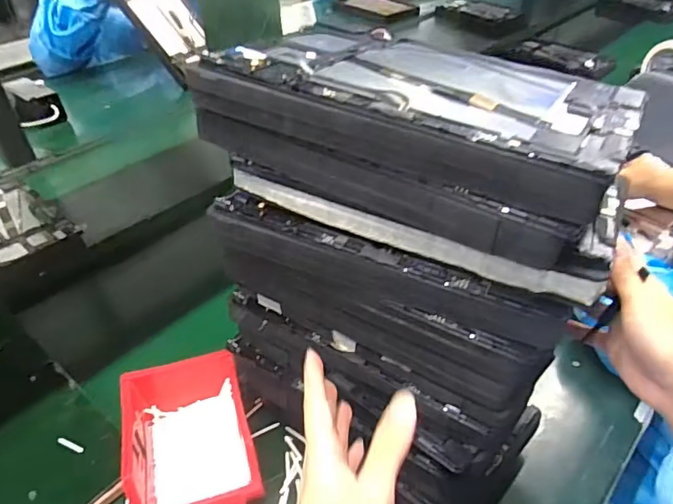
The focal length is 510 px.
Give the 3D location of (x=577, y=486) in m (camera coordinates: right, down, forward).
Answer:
(0.233, 0.226, 0.455)

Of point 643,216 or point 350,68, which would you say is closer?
point 350,68

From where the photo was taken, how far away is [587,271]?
271 millimetres

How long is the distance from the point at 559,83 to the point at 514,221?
0.136 meters

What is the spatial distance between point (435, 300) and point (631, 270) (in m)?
0.156

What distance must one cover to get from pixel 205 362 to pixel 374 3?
154.0cm

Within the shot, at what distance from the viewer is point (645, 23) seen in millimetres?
1738

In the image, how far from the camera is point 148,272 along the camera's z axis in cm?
117.5

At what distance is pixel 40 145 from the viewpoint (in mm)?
1054

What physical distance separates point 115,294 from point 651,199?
1051 millimetres

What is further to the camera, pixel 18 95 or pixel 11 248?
pixel 18 95

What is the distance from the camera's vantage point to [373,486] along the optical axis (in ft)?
0.787

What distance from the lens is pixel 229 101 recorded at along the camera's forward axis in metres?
0.320

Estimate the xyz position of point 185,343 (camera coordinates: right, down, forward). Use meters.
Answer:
(-0.186, 0.116, 0.645)

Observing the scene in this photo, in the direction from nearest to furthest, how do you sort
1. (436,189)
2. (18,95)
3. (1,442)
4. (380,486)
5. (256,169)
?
(380,486) → (436,189) → (256,169) → (1,442) → (18,95)

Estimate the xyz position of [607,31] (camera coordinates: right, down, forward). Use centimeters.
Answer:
(94.1, -75.0, 182.4)

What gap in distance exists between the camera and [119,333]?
1.177 meters

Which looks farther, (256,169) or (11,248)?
(11,248)

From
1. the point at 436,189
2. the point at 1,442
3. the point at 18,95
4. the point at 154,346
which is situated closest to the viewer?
the point at 436,189

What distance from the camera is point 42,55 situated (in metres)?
1.305

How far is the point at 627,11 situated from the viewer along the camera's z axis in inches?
69.73

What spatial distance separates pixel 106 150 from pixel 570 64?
1155 millimetres

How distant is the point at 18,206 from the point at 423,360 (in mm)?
766
